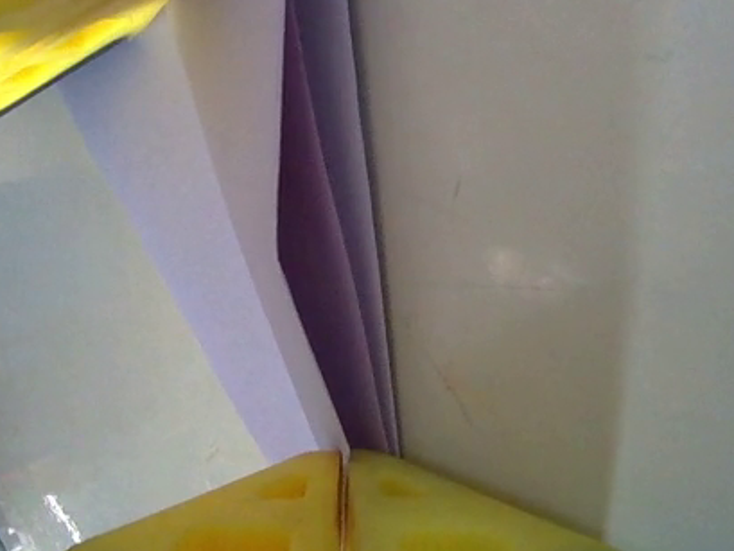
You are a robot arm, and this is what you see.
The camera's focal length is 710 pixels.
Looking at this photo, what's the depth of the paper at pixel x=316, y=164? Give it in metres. About 0.085 metres
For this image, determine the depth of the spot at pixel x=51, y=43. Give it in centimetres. About 8.3 centimetres
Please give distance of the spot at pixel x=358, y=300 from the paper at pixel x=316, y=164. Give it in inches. About 0.7 inches
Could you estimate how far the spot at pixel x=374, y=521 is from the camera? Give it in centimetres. About 7.4 centimetres
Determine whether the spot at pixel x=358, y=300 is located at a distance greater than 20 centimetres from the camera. No
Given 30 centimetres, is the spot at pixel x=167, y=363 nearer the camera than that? Yes
